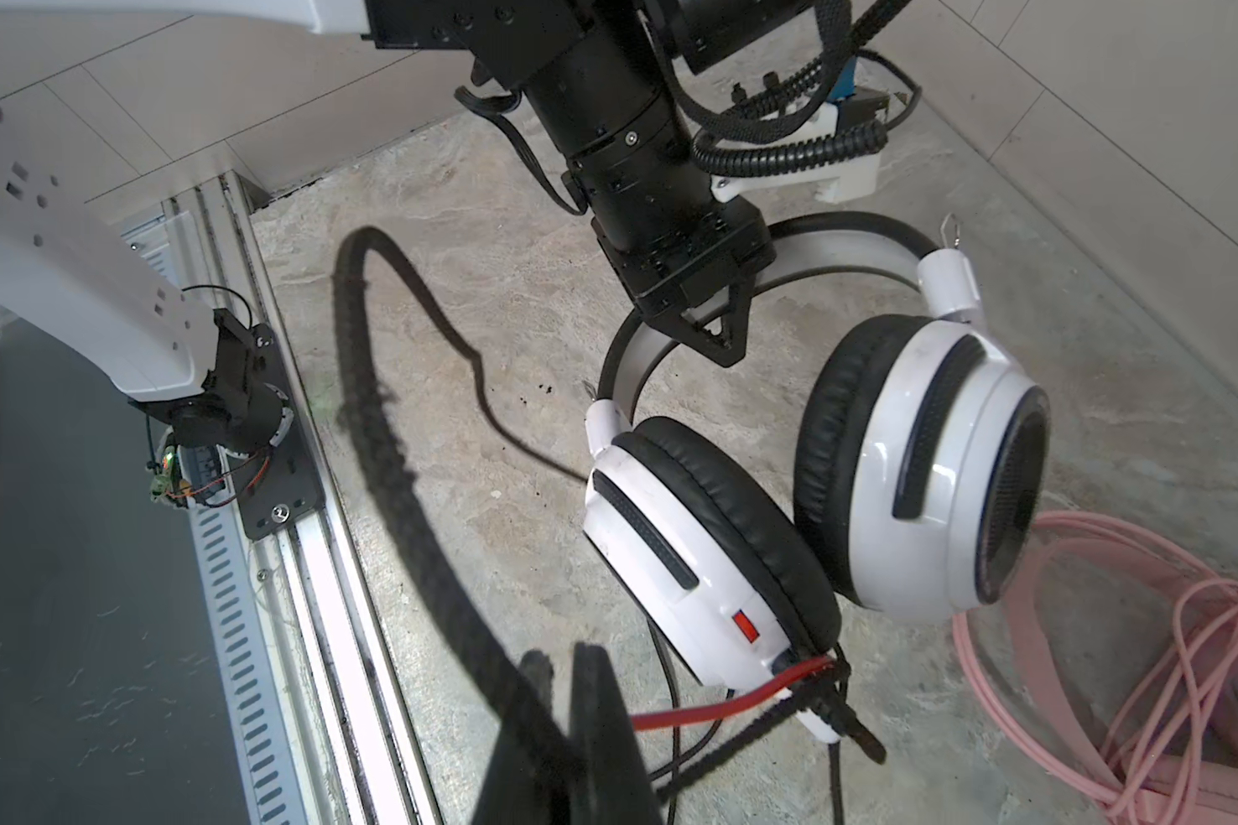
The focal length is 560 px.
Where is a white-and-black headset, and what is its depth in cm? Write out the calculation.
Pixel: (921, 449)
Edges: (613, 569), (999, 347)
Span in pixels = √((999 - 613)² + (569 - 347)²) = 445 px
True span ≈ 14.2 cm
Depth = focal length × true span / span in pixels = 560 × 14.2 / 445 = 17.9 cm
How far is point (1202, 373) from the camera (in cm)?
49.1
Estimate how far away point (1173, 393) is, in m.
0.484
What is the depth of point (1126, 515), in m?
0.452
